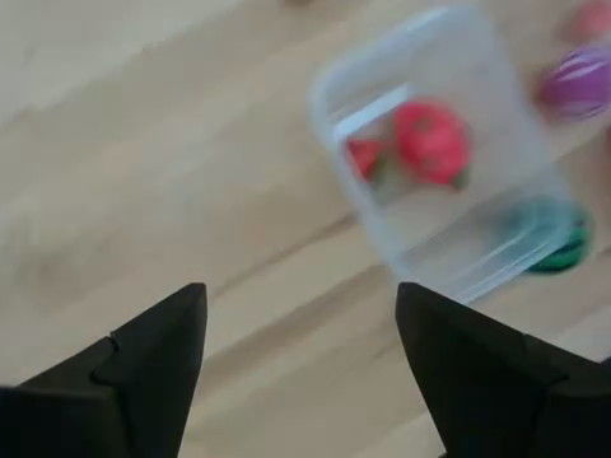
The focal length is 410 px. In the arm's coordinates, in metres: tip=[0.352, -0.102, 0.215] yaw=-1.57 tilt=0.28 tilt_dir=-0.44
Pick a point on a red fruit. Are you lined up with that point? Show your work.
Red fruit: pixel (433, 141)
Spot straight below the gripper: (247, 230)
Error right in the image ≈ 0.127 m
Error up in the image ≈ 0.066 m
Image right, in the arm's axes = (cos(yaw), sin(yaw)) = (cos(-1.57), sin(-1.57)) = (0.001, -1.000)
Image up, in the arm's axes = (-sin(yaw), cos(yaw)) = (1.000, 0.001)
Move = error right × image right + error up × image up = 0.127 × (0.001, -1.000) + 0.066 × (1.000, 0.001) = (0.066, -0.127) m
New position = tip + move = (0.352, -0.102) + (0.066, -0.127) = (0.418, -0.229) m
Distance to move = √(0.066² + (-0.127)²) = 0.143 m
Lined up (within 0.02 m)? 0.143 ≥ 0.02, so no
